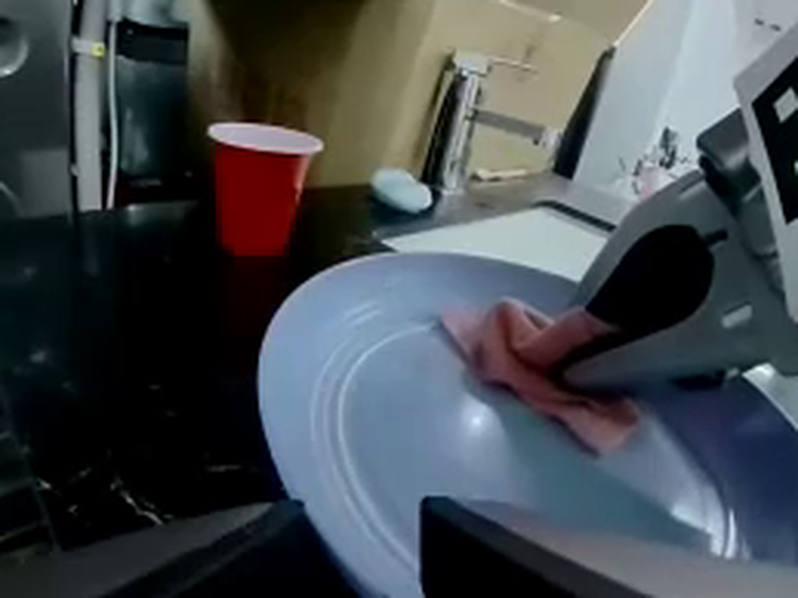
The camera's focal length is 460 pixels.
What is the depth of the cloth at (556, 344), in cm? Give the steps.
True size ≈ 5.0 cm
Edge pixels: (522, 398), (579, 310)
Apparent size = √((579 − 522)² + (398 − 310)²) = 105 px
Depth = focal length × true size ÷ apparent size = 460 × 5.0 ÷ 105 = 21.9 cm
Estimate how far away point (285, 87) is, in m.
0.613
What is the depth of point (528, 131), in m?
0.475
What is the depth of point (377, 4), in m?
0.481
